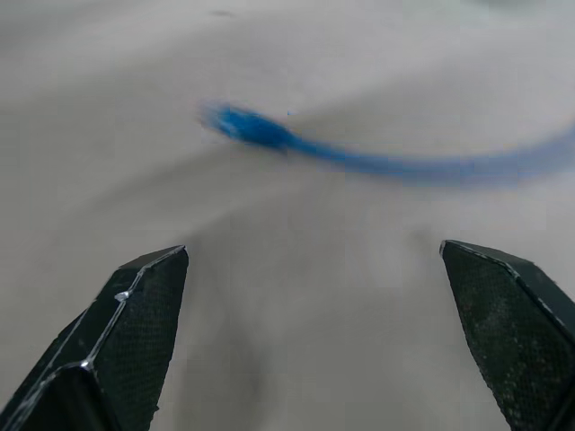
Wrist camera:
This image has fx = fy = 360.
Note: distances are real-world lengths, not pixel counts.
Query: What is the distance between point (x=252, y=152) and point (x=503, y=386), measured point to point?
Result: 10.8cm.
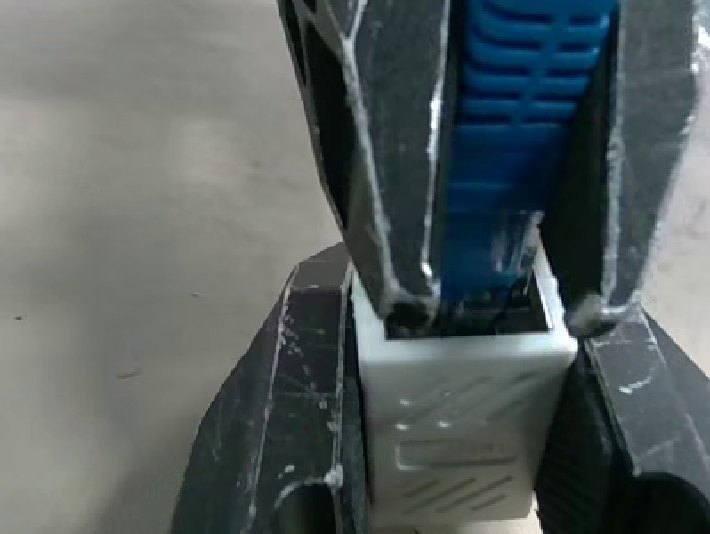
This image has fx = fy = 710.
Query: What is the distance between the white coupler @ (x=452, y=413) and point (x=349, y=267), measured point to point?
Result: 2.0cm.
